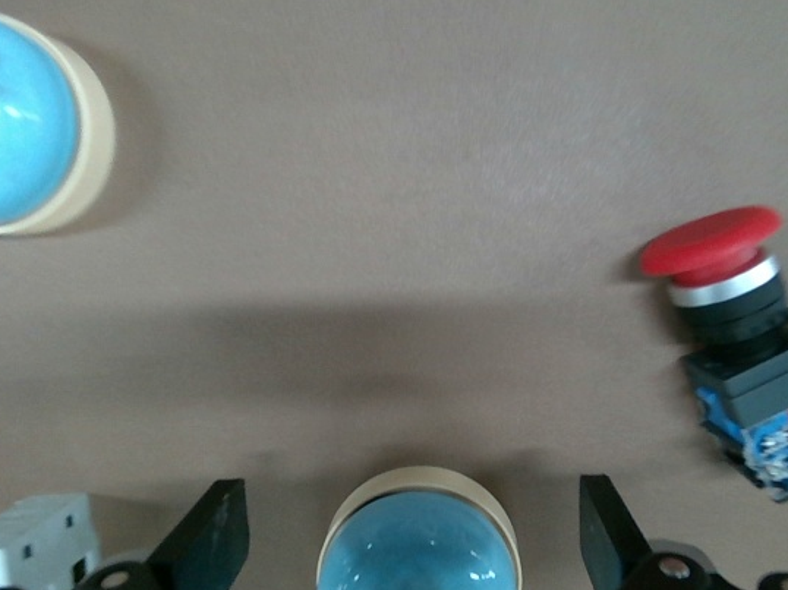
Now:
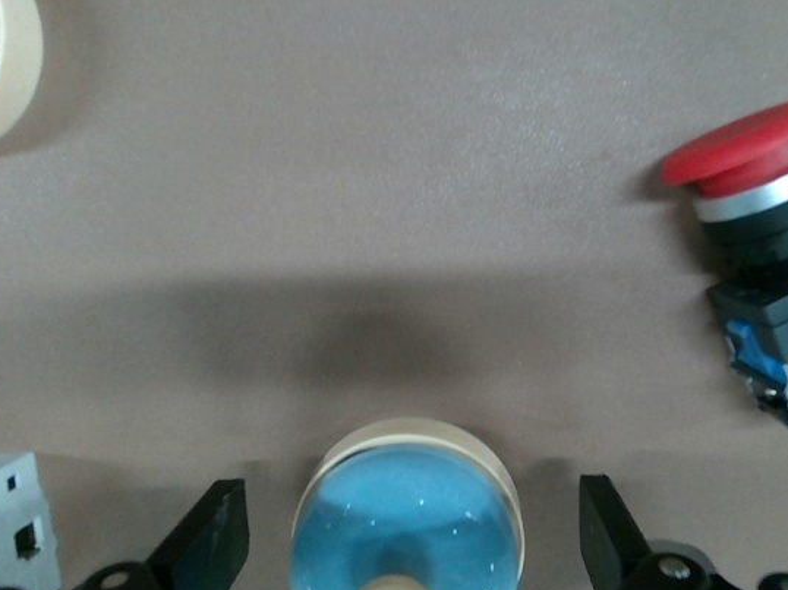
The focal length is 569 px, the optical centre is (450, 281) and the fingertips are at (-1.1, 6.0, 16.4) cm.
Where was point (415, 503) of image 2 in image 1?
[428, 545]
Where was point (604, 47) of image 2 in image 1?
[593, 151]
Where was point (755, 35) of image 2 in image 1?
[720, 144]
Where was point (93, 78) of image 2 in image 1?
[155, 170]
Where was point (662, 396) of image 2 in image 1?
[642, 449]
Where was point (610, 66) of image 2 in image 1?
[598, 167]
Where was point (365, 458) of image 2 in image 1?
[385, 505]
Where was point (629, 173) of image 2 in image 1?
[614, 257]
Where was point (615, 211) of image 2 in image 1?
[602, 290]
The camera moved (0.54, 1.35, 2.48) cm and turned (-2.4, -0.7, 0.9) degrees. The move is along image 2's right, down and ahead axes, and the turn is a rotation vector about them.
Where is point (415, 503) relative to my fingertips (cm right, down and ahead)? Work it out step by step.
Same point in image 1: (428, 545)
Lens distortion: small
Without the rotation = (428, 545) rotated by (2.4, 0.7, -0.9) degrees = (439, 517)
Shift in x = 439 - 415 = 24 px
Pixels from centre = 439 - 450 = -11 px
Depth = (focal length * move right - pixels from centre * move ahead) / shift = (569 * 0.54 - (-11) * 2.48) / 24 = (307.26 - (-27.28)) / 24 = 334.54 / 24 = 13.9 cm
Right of the camera = (x - centre x) * depth / focal length = (415 - 450) * 13.9 / 569 = -0.9 cm
Down from the camera = (y - centre y) * depth / focal length = (503 - 281) * 13.9 / 569 = 5.4 cm
Offset = (right, down, depth) - fingertips = (-0.9, 5.4, 13.9) - (-1.1, 6.0, 16.4) = (0.2, -0.6, -2.5) cm
Between the fingers? yes
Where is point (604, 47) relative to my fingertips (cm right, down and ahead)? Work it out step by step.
Same point in image 1: (593, 151)
Lens distortion: small
Without the rotation = (593, 151) rotated by (2.4, 0.7, -0.9) degrees = (600, 123)
Shift in y = 123 - 47 = 76 px
Pixels from centre = 123 - 281 = -158 px
Depth = (focal length * move down - pixels from centre * move ahead) / shift = (569 * 1.35 - (-158) * 2.48) / 76 = (768.15 - (-391.84)) / 76 = 1159.99 / 76 = 15.3 cm
Right of the camera = (x - centre x) * depth / focal length = (604 - 450) * 15.3 / 569 = 4.1 cm
Down from the camera = (y - centre y) * depth / focal length = (47 - 281) * 15.3 / 569 = -6.3 cm
Offset = (right, down, depth) - fingertips = (4.1, -6.3, 15.3) - (-1.1, 6.0, 16.4) = (5.2, -12.3, -1.1) cm
Between the fingers? no
